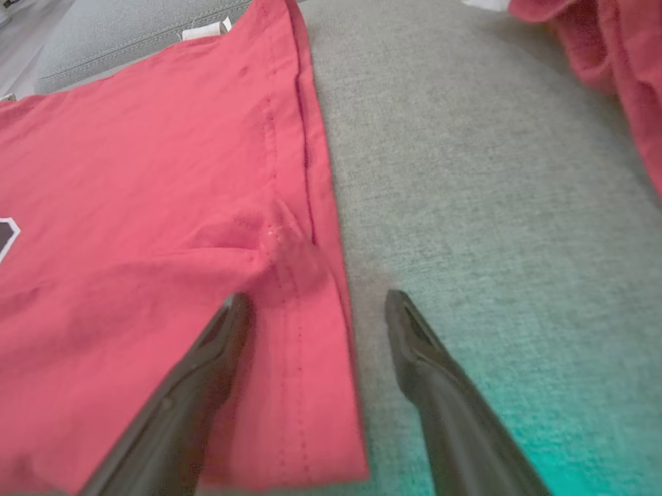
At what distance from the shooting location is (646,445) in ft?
0.234

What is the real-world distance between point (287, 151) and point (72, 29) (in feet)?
1.730

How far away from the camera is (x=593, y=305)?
0.088 metres

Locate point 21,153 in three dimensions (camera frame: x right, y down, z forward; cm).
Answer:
(-18.5, -5.8, 19.3)

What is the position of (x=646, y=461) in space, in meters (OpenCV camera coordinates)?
(0.068, 0.046, 0.070)

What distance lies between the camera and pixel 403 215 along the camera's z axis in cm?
11.4

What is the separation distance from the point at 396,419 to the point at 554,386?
38 millimetres

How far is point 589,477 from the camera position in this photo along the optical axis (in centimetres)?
7.0

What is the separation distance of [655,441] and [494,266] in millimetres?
52

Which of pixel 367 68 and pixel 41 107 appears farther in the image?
pixel 41 107

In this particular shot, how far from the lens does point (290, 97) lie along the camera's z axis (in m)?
0.150

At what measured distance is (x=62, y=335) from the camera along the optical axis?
10.1 cm

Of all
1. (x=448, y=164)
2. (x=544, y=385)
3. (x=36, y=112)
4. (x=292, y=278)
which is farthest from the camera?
(x=36, y=112)

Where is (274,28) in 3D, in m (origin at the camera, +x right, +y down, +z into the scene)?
(-0.031, -0.118, 0.189)

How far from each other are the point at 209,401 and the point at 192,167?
0.339ft

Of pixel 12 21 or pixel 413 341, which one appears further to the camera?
pixel 12 21

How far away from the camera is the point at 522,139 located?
122 mm

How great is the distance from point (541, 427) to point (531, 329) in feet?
0.077

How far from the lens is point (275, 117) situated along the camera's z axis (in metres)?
0.147

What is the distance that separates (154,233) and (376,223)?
0.084m

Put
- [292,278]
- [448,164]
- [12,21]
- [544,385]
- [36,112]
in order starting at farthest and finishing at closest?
[12,21], [36,112], [448,164], [292,278], [544,385]

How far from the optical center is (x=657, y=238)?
0.310 ft

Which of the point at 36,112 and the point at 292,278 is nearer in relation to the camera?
the point at 292,278
